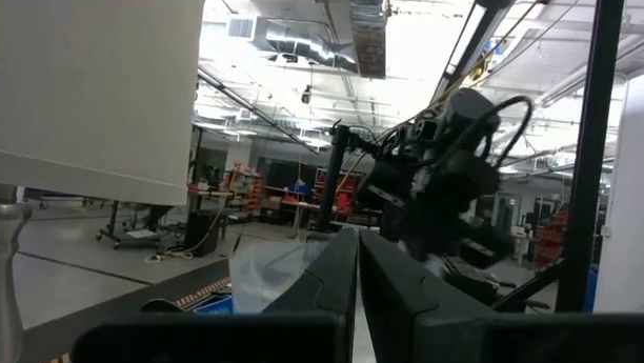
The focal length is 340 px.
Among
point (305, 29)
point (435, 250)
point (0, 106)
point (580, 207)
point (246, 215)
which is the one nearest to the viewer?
point (0, 106)

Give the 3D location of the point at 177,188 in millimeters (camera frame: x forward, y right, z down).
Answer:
(278, -117, 6)

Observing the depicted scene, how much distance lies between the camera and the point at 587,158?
658 millimetres

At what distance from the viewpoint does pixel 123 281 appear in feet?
9.198

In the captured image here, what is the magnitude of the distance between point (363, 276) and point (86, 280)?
3340 mm

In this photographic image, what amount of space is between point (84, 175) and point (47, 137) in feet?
0.085

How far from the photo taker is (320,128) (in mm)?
5180

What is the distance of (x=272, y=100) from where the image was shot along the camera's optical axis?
5149 mm

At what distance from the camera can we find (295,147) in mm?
5236

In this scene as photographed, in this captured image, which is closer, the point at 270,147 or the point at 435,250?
the point at 435,250

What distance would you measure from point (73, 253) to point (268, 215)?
8.076ft

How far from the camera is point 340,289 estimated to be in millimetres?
65

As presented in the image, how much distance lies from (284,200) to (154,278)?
2.412 meters

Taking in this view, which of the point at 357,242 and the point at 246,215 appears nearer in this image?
the point at 357,242

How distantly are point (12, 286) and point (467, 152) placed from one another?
16.56 inches

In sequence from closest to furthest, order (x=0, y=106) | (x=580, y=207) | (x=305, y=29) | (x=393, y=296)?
(x=393, y=296) < (x=0, y=106) < (x=580, y=207) < (x=305, y=29)

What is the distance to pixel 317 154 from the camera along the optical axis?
17.117ft

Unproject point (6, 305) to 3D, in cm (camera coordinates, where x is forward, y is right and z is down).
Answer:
(25.6, -23.6, 9.3)

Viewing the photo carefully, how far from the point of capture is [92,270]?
2.922 meters

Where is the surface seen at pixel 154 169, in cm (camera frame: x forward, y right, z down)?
(24.8, -12.1, -0.8)

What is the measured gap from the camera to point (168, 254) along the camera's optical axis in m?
3.622

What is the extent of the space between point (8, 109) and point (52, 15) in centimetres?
5.6
